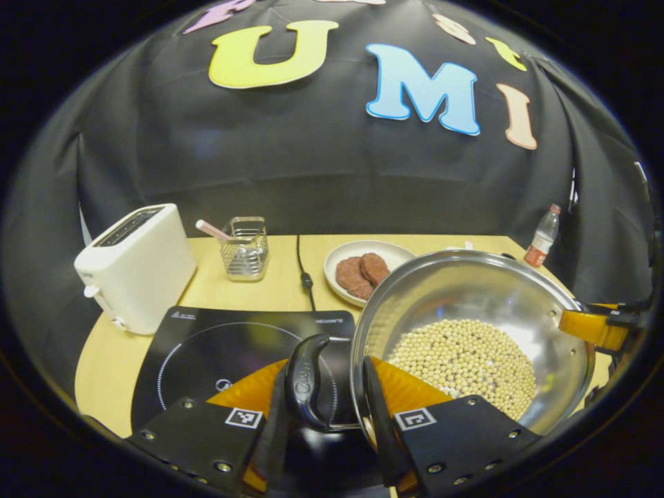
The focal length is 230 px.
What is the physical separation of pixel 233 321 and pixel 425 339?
23.3cm

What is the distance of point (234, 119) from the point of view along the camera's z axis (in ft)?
1.34

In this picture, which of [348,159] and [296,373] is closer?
[296,373]

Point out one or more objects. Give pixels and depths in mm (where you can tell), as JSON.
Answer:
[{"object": "black loop handle", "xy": [306, 380], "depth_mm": 101}, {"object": "black induction cooktop", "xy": [221, 346], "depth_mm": 213}, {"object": "white toaster", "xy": [135, 263]}, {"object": "wire holder", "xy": [244, 248]}]

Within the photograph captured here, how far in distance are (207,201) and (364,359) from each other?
56.9cm

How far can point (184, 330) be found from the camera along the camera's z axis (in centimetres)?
22.4

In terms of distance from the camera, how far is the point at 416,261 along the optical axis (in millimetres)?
216

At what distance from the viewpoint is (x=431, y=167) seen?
1.770 feet

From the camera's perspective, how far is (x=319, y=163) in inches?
20.32

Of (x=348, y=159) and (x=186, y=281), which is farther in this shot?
(x=348, y=159)

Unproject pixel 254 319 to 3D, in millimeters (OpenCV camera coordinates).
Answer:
(-101, 103, 262)

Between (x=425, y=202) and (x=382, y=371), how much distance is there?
59.6cm

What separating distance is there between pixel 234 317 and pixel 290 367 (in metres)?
0.18

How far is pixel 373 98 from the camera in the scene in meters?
0.43

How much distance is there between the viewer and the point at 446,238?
617 mm

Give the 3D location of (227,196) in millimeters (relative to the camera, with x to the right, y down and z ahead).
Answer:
(-273, -158, 518)

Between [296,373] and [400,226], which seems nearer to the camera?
[296,373]

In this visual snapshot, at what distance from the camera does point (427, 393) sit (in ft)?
0.26
